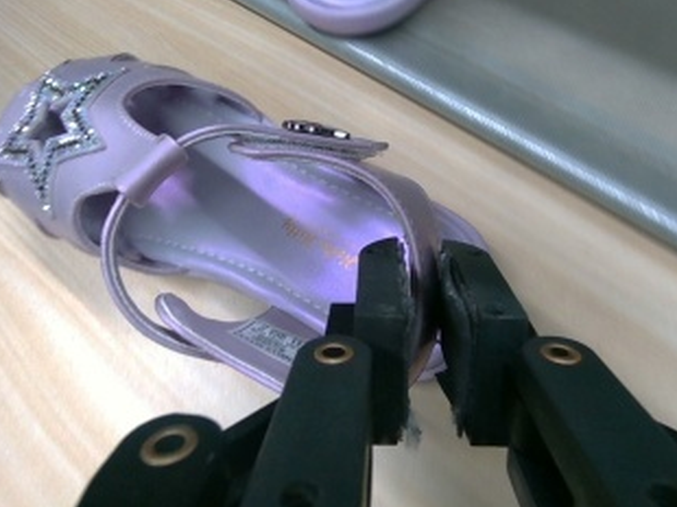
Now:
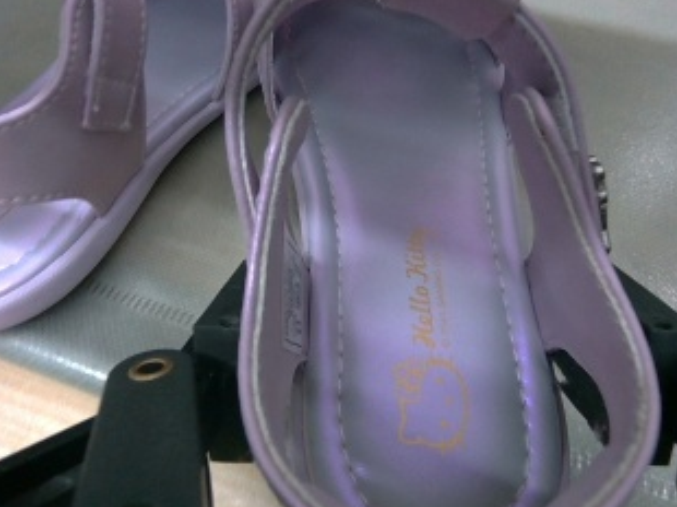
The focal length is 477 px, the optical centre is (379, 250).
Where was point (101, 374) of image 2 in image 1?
[406, 74]
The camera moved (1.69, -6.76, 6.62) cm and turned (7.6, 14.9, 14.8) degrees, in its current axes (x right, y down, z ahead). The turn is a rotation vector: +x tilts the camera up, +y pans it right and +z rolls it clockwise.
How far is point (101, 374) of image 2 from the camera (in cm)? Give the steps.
Same point in image 1: (406, 74)
Lens distortion: small
Without the rotation = (406, 74) rotated by (-7.6, -14.9, -14.8) degrees = (245, 153)
Disparity in y = 153 − 374 = -221 px
Pixels from centre = 153 − 250 = -97 px
Depth = (focal length × move down − pixels from centre × move ahead) ÷ disparity = (477 × (-6.76) − (-97) × 6.62) ÷ (-221) = (-3224.52 − (-642.14)) ÷ (-221) = -2582.38 ÷ (-221) = 11.7 cm
